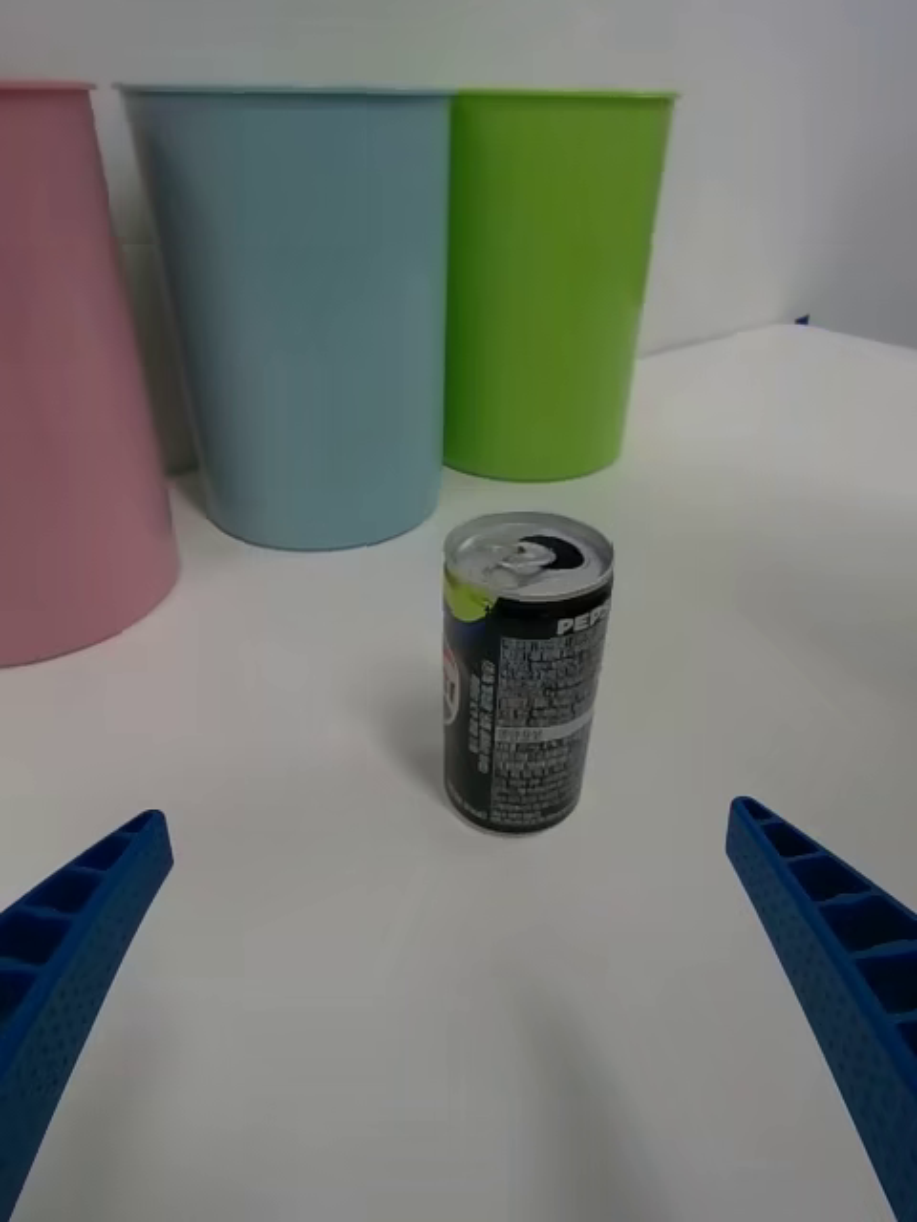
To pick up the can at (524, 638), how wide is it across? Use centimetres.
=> Approx. 5.0 cm.
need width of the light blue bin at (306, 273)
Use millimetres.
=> Approx. 139 mm.
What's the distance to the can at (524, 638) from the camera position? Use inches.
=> Approx. 8.6 in.
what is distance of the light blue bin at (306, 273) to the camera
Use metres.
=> Approx. 0.349 m.
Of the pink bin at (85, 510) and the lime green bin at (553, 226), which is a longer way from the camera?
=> The lime green bin.
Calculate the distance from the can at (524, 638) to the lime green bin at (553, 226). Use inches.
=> Approx. 12.0 in.
